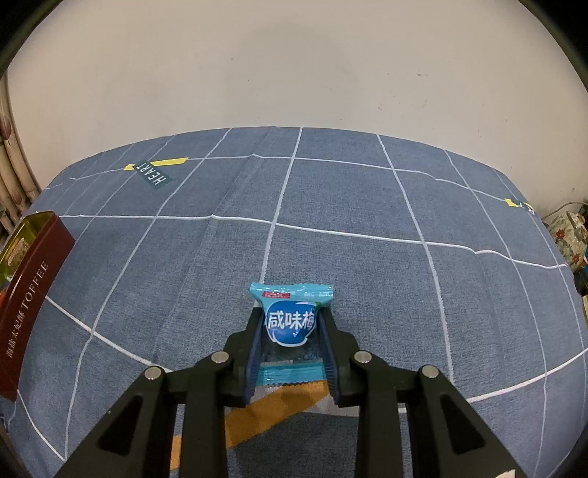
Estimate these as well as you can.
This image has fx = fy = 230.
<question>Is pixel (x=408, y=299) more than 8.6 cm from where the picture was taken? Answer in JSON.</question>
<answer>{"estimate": true}</answer>
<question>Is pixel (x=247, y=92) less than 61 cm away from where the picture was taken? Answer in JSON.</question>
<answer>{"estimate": true}</answer>
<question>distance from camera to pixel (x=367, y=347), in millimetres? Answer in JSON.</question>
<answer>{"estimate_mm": 114}</answer>
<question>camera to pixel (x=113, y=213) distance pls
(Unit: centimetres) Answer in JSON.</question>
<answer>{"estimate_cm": 21.0}</answer>
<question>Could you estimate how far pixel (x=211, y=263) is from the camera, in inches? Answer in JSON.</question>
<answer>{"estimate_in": 6.2}</answer>
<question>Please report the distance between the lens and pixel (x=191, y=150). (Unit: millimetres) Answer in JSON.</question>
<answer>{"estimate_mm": 301}</answer>
